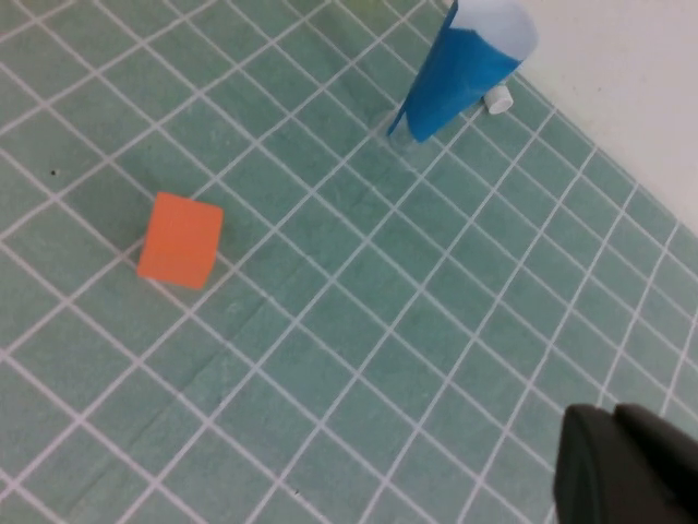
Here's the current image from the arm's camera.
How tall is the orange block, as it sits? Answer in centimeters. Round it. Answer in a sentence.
The orange block stands 4 centimeters high.
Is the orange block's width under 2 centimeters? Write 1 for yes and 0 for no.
0
